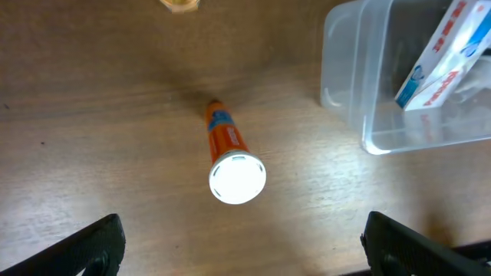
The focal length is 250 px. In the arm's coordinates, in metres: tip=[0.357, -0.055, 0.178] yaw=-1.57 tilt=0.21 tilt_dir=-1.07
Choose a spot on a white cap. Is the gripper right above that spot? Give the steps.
White cap: at (238, 173)
Going straight down, the gripper lands at: (228, 166)
Error right in the picture ≈ 0.006 m
Error up in the picture ≈ -0.005 m
Picture right, in the arm's axes = (cos(yaw), sin(yaw)) = (cos(-1.57), sin(-1.57)) = (0.001, -1.000)
Picture up, in the arm's axes = (-sin(yaw), cos(yaw)) = (1.000, 0.001)
Move = error right · picture right + error up · picture up = 0.006 · (0.001, -1.000) + (-0.005) · (1.000, 0.001) = (-0.005, -0.006) m
Target = tip + move = (0.357, -0.055) + (-0.005, -0.006) = (0.352, -0.061) m
Length of the move = √((-0.005)² + (-0.006)²) = 0.008 m
Lined up (within 0.02 m)? 0.008 < 0.02, so yes
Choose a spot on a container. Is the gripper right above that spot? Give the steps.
Container: at (379, 31)
Going straight down, the gripper lands at: (228, 166)
Error right in the picture ≈ 0.115 m
Error up in the picture ≈ 0.077 m
Picture right, in the arm's axes = (cos(yaw), sin(yaw)) = (cos(-1.57), sin(-1.57)) = (0.001, -1.000)
Picture up, in the arm's axes = (-sin(yaw), cos(yaw)) = (1.000, 0.001)
Move = error right · picture right + error up · picture up = 0.115 · (0.001, -1.000) + 0.077 · (1.000, 0.001) = (0.077, -0.115) m
Target = tip + move = (0.357, -0.055) + (0.077, -0.115) = (0.434, -0.170) m
Length of the move = √(0.077² + (-0.115)²) = 0.138 m
Lined up (within 0.02 m)? 0.138 ≥ 0.02, so no
